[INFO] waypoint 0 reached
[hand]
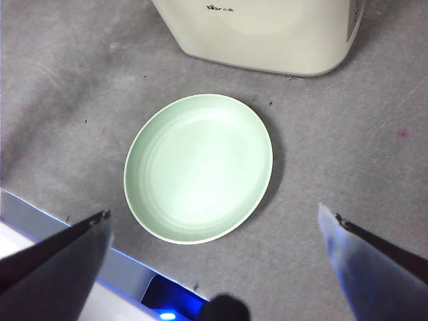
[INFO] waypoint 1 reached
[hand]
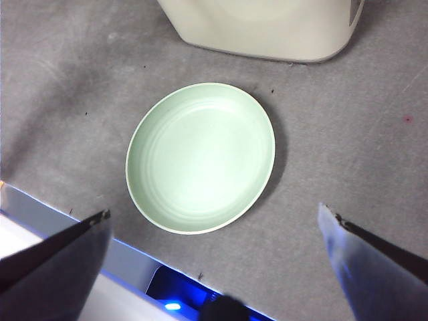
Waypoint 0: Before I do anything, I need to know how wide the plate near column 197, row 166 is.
19.3 cm
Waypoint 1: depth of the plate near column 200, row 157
38.8 cm
